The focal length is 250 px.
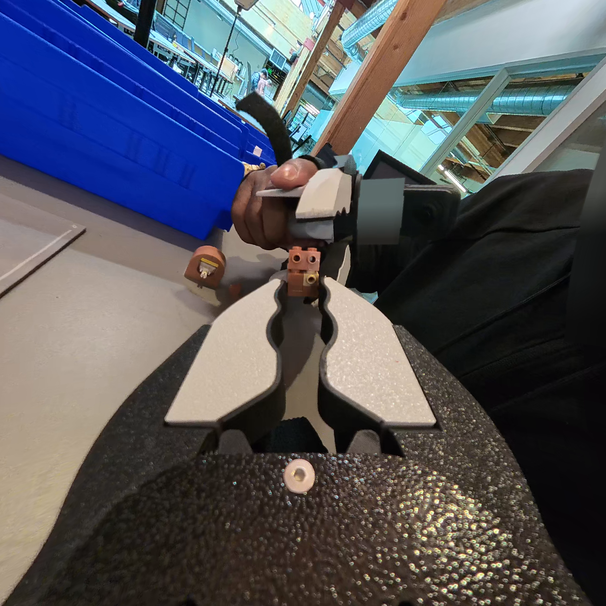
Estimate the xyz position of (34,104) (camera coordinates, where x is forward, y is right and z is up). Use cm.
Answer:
(19.7, -20.7, 15.4)

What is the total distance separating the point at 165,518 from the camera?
0.143 ft

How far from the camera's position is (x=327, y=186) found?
14.4 centimetres

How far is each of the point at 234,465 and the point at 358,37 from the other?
6003 millimetres

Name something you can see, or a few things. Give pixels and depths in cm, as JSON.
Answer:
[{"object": "small brown brick assembly", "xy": [303, 269], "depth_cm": 13.0}, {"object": "yellow insert", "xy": [204, 267], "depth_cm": 24.1}, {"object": "grey table", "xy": [82, 344], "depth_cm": 14.8}]

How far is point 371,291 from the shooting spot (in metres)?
0.47

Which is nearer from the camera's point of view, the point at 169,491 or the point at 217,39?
the point at 169,491

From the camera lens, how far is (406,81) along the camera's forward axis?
3845mm

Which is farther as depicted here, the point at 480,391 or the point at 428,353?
the point at 480,391

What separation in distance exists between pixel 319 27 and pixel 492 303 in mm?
6709

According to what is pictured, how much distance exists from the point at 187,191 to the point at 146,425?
0.843ft

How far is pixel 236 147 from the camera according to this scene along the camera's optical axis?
409 millimetres

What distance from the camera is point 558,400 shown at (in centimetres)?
18.1

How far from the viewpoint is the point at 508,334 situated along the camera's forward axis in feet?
0.74

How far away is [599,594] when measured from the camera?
143 mm

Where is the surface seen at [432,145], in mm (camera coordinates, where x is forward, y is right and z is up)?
(3783, 1928, 2346)

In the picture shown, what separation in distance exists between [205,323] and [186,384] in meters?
0.15

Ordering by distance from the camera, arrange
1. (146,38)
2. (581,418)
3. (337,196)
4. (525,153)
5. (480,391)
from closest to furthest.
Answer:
(337,196) → (581,418) → (480,391) → (146,38) → (525,153)
